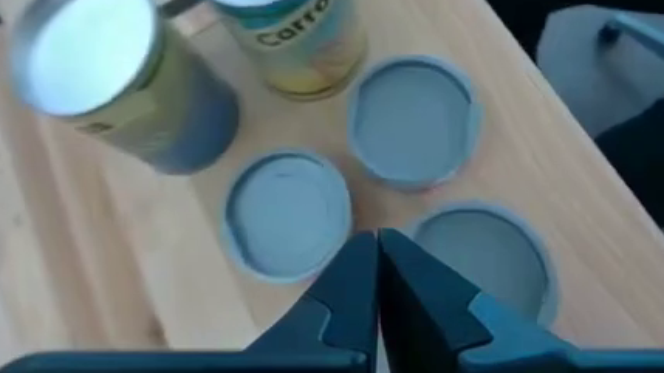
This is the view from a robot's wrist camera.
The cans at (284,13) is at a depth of 20.1 cm.
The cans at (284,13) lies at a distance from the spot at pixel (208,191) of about 11.9 cm.
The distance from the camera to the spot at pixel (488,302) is 7.2 cm.
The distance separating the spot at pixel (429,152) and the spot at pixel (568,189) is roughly 7.3 cm.
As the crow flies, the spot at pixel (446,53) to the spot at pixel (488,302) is 22.5 cm.
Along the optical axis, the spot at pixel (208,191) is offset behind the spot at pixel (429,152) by 4.0 cm.
